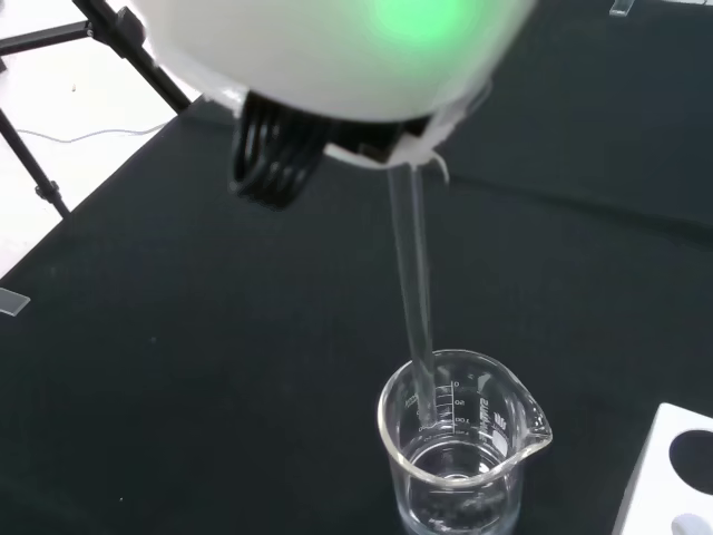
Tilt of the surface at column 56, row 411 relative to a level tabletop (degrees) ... 0°
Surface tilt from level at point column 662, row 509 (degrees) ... 1°
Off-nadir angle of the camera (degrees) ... 43°
